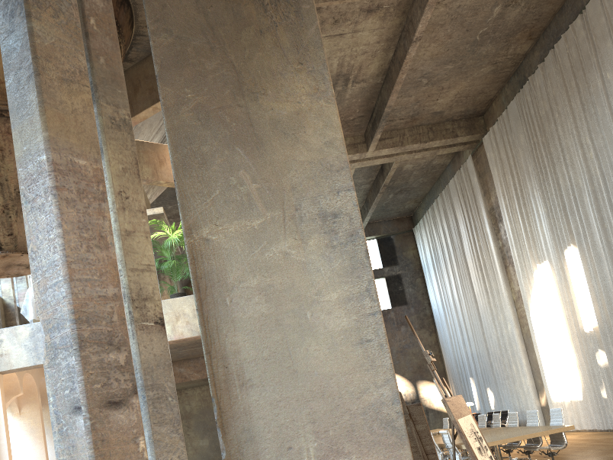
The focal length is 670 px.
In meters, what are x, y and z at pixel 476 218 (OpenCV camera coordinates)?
(5.36, -0.33, 21.45)

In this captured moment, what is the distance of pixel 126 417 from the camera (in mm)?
3154

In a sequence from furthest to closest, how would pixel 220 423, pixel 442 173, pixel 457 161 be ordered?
1. pixel 442 173
2. pixel 457 161
3. pixel 220 423

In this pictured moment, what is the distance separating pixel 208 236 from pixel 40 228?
104 centimetres

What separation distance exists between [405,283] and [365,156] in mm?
9898

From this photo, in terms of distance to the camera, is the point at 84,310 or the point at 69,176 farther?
the point at 69,176

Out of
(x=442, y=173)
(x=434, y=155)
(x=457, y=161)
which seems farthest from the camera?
(x=442, y=173)

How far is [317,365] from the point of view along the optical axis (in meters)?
3.91

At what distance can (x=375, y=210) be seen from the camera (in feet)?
90.0

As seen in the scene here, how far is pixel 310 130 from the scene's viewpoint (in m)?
4.34

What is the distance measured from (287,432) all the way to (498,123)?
55.2 ft

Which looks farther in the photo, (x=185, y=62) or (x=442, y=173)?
(x=442, y=173)

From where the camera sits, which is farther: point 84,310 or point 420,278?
point 420,278

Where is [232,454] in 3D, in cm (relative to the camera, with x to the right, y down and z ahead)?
(-42, 128, 372)

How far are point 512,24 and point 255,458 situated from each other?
47.1ft

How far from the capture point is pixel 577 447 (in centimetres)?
1363

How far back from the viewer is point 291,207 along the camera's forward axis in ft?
13.7

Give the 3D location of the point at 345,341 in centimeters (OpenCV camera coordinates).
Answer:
(24, 66, 396)

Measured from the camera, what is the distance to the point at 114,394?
3.15 metres

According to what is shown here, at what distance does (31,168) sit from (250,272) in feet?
4.39

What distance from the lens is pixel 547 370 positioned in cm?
1803

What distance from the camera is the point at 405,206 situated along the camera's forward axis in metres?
27.7

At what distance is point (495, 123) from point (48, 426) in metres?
14.0
